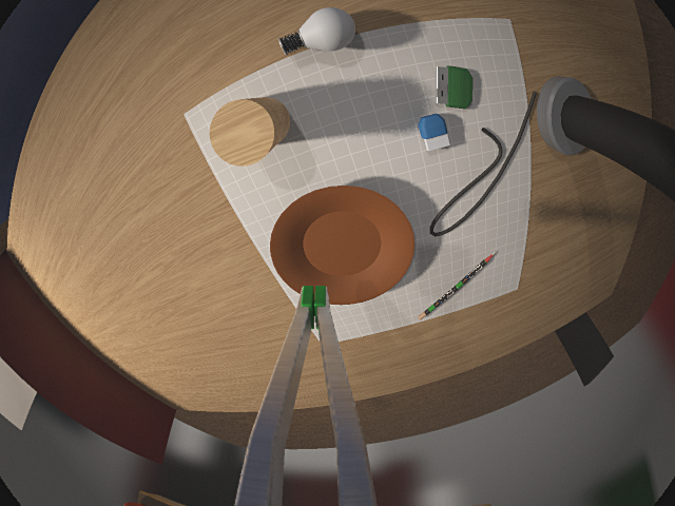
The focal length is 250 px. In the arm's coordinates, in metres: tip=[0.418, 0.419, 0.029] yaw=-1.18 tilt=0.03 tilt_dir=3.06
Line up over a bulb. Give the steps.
Bulb: pixel (322, 32)
Going straight down, the gripper lands at: (322, 213)
Gap right in the image ~ 0.002 m
Gap up in the image ~ 0.160 m
Image right, in the arm's axes = (cos(yaw), sin(yaw)) = (cos(-1.18), sin(-1.18)) = (0.381, -0.925)
Image up, in the arm's axes = (-sin(yaw), cos(yaw)) = (0.925, 0.381)
Move = gap right * image right + gap up * image up = 0.002 * (0.381, -0.925) + 0.160 * (0.925, 0.381) = (0.149, 0.059) m
New position = tip + move = (0.418, 0.419) + (0.149, 0.059) = (0.567, 0.478) m
Length of the move = sqrt(0.149**2 + 0.059**2) = 0.160 m
Already lined up (within 0.02 m)? 0.160 >= 0.02, so no
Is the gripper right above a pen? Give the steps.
Pen: pixel (456, 288)
Going straight down, the gripper lands at: (322, 213)
Gap right in the image ~ 0.173 m
Gap up in the image ~ -0.104 m
Image right, in the arm's axes = (cos(yaw), sin(yaw)) = (cos(-1.18), sin(-1.18)) = (0.381, -0.925)
Image up, in the arm's axes = (-sin(yaw), cos(yaw)) = (0.925, 0.381)
Move = gap right * image right + gap up * image up = 0.173 * (0.381, -0.925) + (-0.104) * (0.925, 0.381) = (-0.030, -0.200) m
New position = tip + move = (0.418, 0.419) + (-0.030, -0.200) = (0.388, 0.219) m
Length of the move = sqrt((-0.030)**2 + (-0.200)**2) = 0.202 m
Lined up (within 0.02 m)? 0.202 >= 0.02, so no
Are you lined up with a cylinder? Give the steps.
Cylinder: pixel (248, 130)
Going straight down, the gripper lands at: (322, 213)
Gap right in the image ~ -0.045 m
Gap up in the image ~ 0.091 m
Image right, in the arm's axes = (cos(yaw), sin(yaw)) = (cos(-1.18), sin(-1.18)) = (0.381, -0.925)
Image up, in the arm's axes = (-sin(yaw), cos(yaw)) = (0.925, 0.381)
Move = gap right * image right + gap up * image up = -0.045 * (0.381, -0.925) + 0.091 * (0.925, 0.381) = (0.067, 0.076) m
New position = tip + move = (0.418, 0.419) + (0.067, 0.076) = (0.485, 0.495) m
Length of the move = sqrt(0.067**2 + 0.076**2) = 0.101 m
Lined up (within 0.02 m)? 0.101 >= 0.02, so no
